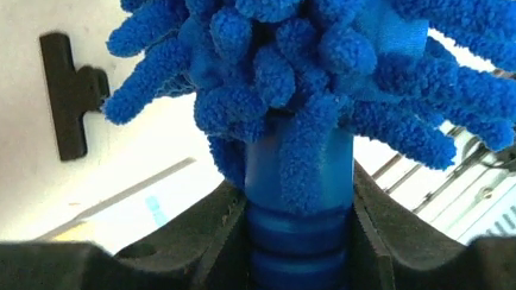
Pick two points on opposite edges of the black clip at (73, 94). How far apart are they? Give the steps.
Actual size ≈ 4.4 cm
Opposite edges: (50, 98), (109, 88)
Apparent size = √((109 - 50)² + (98 - 88)²) = 60 px
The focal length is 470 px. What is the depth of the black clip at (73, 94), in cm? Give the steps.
Distance from the camera = focal length · actual size / apparent size = 470 · 4.4 / 60 = 34.5 cm
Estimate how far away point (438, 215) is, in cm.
41.8
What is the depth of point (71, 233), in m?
0.35
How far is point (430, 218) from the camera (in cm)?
41.7
